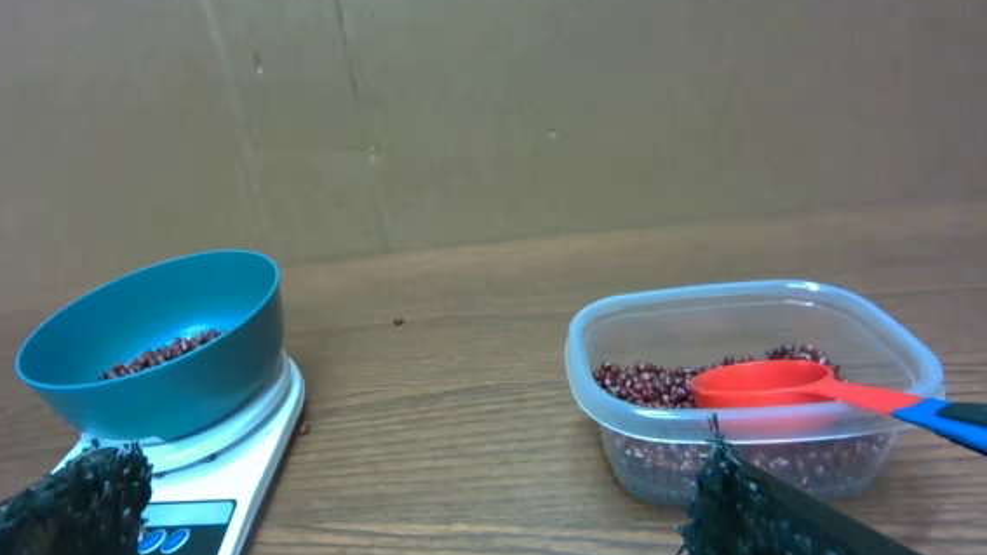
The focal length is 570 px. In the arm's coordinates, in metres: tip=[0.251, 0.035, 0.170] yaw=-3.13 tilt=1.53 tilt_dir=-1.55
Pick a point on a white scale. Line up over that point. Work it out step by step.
White scale: pixel (214, 467)
Going straight down, the gripper lands: below the picture
Gap right in the picture ~ -0.159 m
Gap up in the picture ~ 0.182 m
Picture right, in the arm's axes = (cos(yaw), sin(yaw)) = (cos(-3.13), sin(-3.13)) = (-1.000, -0.012)
Picture up, in the arm's axes = (-sin(yaw), cos(yaw)) = (0.012, -1.000)
Move = gap right * picture right + gap up * picture up = -0.159 * (-1.000, -0.012) + 0.182 * (0.012, -1.000) = (0.161, -0.180) m
New position = tip + move = (0.251, 0.035) + (0.161, -0.180) = (0.412, -0.145) m
Distance to move = sqrt(0.161**2 + (-0.180)**2) = 0.241 m
Lined up already (within 0.02 m)? 0.241 >= 0.02, so no
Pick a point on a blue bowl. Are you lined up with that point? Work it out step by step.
Blue bowl: pixel (208, 291)
Going straight down, the gripper lands: below the picture
Gap right in the picture ~ -0.197 m
Gap up in the picture ~ 0.323 m
Picture right, in the arm's axes = (cos(yaw), sin(yaw)) = (cos(-3.13), sin(-3.13)) = (-1.000, -0.012)
Picture up, in the arm's axes = (-sin(yaw), cos(yaw)) = (0.012, -1.000)
Move = gap right * picture right + gap up * picture up = -0.197 * (-1.000, -0.012) + 0.323 * (0.012, -1.000) = (0.201, -0.321) m
New position = tip + move = (0.251, 0.035) + (0.201, -0.321) = (0.452, -0.286) m
Distance to move = sqrt(0.201**2 + (-0.321)**2) = 0.379 m
Lined up (within 0.02 m)? 0.379 >= 0.02, so no
